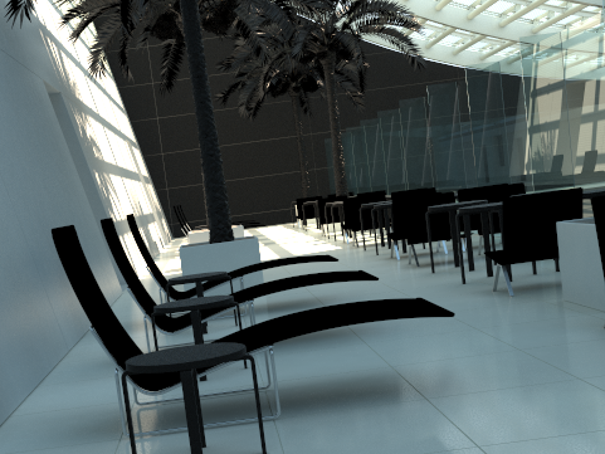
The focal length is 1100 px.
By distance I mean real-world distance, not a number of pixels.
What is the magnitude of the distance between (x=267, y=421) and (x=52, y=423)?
4.84 feet

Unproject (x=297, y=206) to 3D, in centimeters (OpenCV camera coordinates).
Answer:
(-17, -57, 3265)

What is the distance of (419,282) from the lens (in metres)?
12.2

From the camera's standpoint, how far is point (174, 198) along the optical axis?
38.6 meters

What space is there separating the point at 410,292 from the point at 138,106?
93.3ft

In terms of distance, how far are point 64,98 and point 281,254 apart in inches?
201

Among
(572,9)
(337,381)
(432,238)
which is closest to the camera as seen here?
(337,381)

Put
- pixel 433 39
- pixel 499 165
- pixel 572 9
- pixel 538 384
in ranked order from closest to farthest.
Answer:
pixel 538 384 < pixel 499 165 < pixel 572 9 < pixel 433 39

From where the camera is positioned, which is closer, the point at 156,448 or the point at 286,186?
the point at 156,448

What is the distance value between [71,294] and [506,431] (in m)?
6.96

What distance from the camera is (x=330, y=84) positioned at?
90.2ft

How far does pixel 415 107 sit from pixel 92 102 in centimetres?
697

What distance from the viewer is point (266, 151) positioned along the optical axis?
38860mm

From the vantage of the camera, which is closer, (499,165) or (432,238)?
(432,238)

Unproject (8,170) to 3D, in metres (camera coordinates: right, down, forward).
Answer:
(-2.73, -0.53, 10.10)

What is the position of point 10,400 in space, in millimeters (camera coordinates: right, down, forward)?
(-1894, 1123, 6940)

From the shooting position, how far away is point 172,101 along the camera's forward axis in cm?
3852

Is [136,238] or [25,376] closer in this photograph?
[25,376]

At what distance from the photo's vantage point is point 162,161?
38560mm

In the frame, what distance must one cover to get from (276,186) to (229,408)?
32.8 m

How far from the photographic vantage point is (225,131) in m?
38.7

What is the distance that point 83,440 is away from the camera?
227 inches

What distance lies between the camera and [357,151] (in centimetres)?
3086
